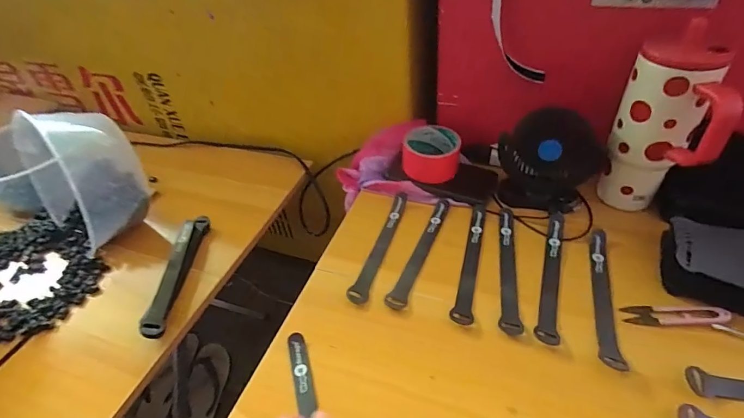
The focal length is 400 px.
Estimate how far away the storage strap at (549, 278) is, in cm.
48.9
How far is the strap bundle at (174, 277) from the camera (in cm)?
57.7
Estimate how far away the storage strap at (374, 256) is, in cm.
54.1
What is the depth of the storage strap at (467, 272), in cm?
51.7
